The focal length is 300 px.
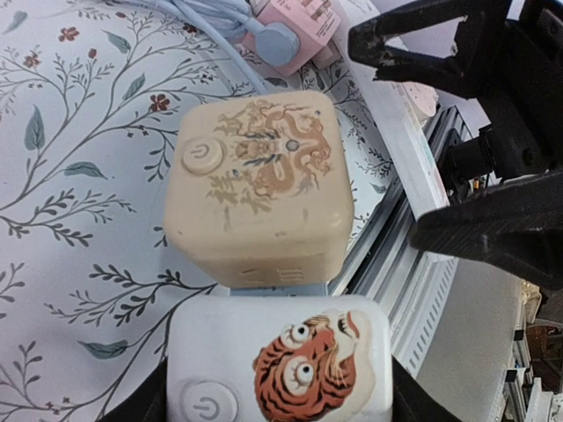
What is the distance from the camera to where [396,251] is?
296 millimetres

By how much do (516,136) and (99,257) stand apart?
0.22 metres

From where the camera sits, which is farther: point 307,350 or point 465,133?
point 465,133

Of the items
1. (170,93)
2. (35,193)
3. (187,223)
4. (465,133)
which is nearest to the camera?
(187,223)

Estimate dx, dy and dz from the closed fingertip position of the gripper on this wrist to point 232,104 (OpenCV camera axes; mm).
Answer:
(-16, -88, 7)

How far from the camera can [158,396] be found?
0.06 m

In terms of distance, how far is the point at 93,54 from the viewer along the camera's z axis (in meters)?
0.17

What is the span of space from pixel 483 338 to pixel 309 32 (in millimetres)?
513

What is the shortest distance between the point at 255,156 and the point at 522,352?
82.5cm

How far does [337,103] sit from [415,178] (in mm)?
115

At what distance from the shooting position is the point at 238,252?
8.3cm

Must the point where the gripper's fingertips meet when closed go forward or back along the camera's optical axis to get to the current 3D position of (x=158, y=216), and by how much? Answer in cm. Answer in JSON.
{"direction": "forward", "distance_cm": 8.1}

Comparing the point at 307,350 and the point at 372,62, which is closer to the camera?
the point at 307,350

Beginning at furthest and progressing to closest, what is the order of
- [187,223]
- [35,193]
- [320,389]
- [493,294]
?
[493,294], [35,193], [187,223], [320,389]

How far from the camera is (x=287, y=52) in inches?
8.91

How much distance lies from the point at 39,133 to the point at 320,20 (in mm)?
236

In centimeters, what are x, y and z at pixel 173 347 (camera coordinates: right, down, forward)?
(-2.6, 3.5, 6.6)

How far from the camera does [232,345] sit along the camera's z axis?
0.214 ft

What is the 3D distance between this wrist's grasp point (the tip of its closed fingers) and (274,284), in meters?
0.03

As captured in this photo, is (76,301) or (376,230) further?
(376,230)

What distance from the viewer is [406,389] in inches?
2.51

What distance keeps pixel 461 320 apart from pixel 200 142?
1.396 ft

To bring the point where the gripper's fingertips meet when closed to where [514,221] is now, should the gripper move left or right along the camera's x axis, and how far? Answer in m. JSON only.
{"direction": "right", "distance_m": 0.052}

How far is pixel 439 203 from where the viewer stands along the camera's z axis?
0.925ft

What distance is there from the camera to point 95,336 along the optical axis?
0.441 ft

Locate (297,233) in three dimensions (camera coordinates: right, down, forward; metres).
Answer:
(0.005, 0.007, 0.077)

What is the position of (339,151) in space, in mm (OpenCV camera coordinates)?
(18, -16, 86)
